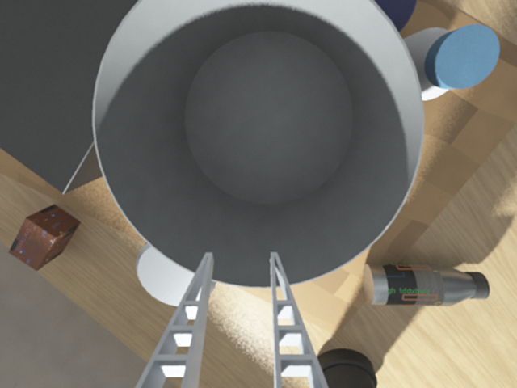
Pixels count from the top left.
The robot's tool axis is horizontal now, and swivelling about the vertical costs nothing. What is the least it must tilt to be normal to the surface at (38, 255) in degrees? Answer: 90
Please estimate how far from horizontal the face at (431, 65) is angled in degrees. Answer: 90
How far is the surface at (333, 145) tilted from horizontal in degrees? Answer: 0
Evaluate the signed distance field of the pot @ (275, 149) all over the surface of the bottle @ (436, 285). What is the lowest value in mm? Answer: 105
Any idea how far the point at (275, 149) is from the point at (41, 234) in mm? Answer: 291
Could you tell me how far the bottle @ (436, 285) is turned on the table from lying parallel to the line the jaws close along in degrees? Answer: 3
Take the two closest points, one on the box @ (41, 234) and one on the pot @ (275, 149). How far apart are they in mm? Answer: 180
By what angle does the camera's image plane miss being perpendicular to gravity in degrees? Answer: 21
